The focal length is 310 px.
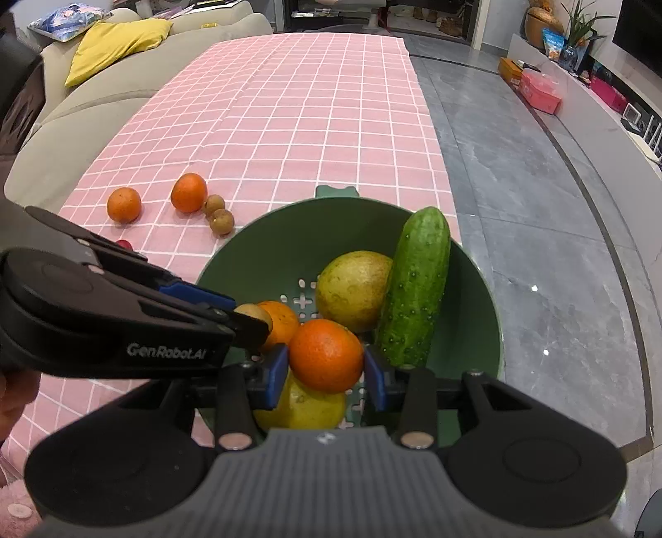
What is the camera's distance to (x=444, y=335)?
0.214m

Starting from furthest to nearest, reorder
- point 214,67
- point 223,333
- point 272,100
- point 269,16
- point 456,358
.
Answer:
point 269,16 → point 214,67 → point 272,100 → point 456,358 → point 223,333

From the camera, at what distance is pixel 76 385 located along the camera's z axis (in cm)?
22.1

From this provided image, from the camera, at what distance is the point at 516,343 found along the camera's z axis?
2.174 feet

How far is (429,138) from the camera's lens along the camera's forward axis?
40.2 centimetres

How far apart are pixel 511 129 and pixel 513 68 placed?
33.43 inches

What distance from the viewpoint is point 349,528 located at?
35mm

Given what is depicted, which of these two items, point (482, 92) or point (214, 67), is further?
point (482, 92)

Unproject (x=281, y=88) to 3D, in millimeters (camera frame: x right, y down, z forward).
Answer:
(-86, -354, 497)

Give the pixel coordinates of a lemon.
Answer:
(302, 408)

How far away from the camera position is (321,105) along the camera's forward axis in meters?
0.455

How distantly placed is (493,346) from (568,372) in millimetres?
721

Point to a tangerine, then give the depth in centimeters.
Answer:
(326, 355), 13.3 centimeters

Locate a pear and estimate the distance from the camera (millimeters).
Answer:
(352,290), 210 millimeters

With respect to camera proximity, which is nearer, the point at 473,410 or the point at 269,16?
the point at 473,410

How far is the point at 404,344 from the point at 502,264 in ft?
2.475

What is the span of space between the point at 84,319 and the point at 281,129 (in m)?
0.422

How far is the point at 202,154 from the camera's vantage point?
39.0cm

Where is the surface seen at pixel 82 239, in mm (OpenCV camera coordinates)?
(-131, -20, 126)

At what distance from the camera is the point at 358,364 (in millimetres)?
138
